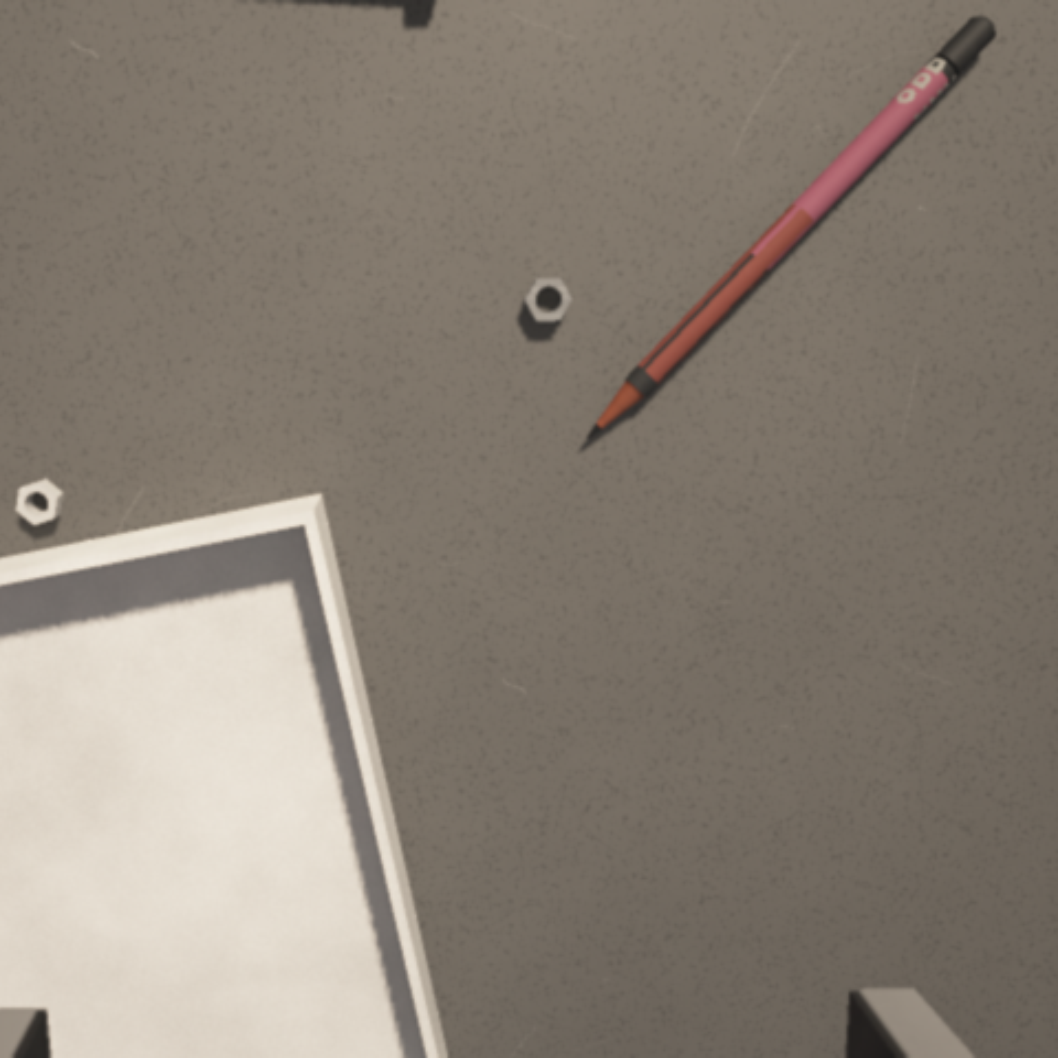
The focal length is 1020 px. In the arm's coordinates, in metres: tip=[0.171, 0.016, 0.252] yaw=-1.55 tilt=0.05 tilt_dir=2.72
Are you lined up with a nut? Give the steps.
Nut: pixel (560, 305)
Where the gripper would land: (425, 610)
Error right in the picture ≈ 0.034 m
Error up in the picture ≈ 0.077 m
Picture right, in the arm's axes = (cos(yaw), sin(yaw)) = (cos(-1.55), sin(-1.55)) = (0.021, -1.000)
Picture up, in the arm's axes = (-sin(yaw), cos(yaw)) = (1.000, 0.021)
Move = error right · picture right + error up · picture up = 0.034 · (0.021, -1.000) + 0.077 · (1.000, 0.021) = (0.078, -0.032) m
New position = tip + move = (0.171, 0.016) + (0.078, -0.032) = (0.249, -0.016) m
Distance to move = √(0.078² + (-0.032)²) = 0.084 m
Lined up (within 0.02 m)? 0.084 ≥ 0.02, so no
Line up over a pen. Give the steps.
Pen: pixel (803, 214)
Where the gripper would land: (425, 610)
Error right in the picture ≈ 0.089 m
Error up in the picture ≈ 0.096 m
Picture right, in the arm's axes = (cos(yaw), sin(yaw)) = (cos(-1.55), sin(-1.55)) = (0.021, -1.000)
Picture up, in the arm's axes = (-sin(yaw), cos(yaw)) = (1.000, 0.021)
Move = error right · picture right + error up · picture up = 0.089 · (0.021, -1.000) + 0.096 · (1.000, 0.021) = (0.098, -0.087) m
New position = tip + move = (0.171, 0.016) + (0.098, -0.087) = (0.269, -0.071) m
Distance to move = √(0.098² + (-0.087)²) = 0.131 m
Already lined up (within 0.02 m)? 0.131 ≥ 0.02, so no
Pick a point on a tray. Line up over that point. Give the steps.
Tray: pixel (49, 810)
Where the gripper would land: (425, 610)
Error right in the picture ≈ -0.103 m
Error up in the picture ≈ -0.053 m
Picture right, in the arm's axes = (cos(yaw), sin(yaw)) = (cos(-1.55), sin(-1.55)) = (0.021, -1.000)
Picture up, in the arm's axes = (-sin(yaw), cos(yaw)) = (1.000, 0.021)
Move = error right · picture right + error up · picture up = -0.103 · (0.021, -1.000) + (-0.053) · (1.000, 0.021) = (-0.055, 0.102) m
New position = tip + move = (0.171, 0.016) + (-0.055, 0.102) = (0.116, 0.118) m
Distance to move = √((-0.055)² + 0.102²) = 0.116 m
Already lined up (within 0.02 m)? 0.116 ≥ 0.02, so no
